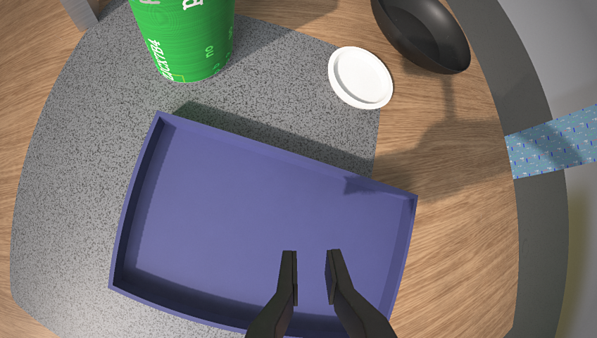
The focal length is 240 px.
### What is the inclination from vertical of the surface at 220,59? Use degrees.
~0 deg

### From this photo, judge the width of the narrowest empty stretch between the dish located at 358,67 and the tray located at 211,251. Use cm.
~6.5 cm

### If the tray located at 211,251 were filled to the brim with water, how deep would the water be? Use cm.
~1.6 cm

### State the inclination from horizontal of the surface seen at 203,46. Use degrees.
~90 deg

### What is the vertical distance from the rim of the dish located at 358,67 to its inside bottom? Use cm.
~0.8 cm

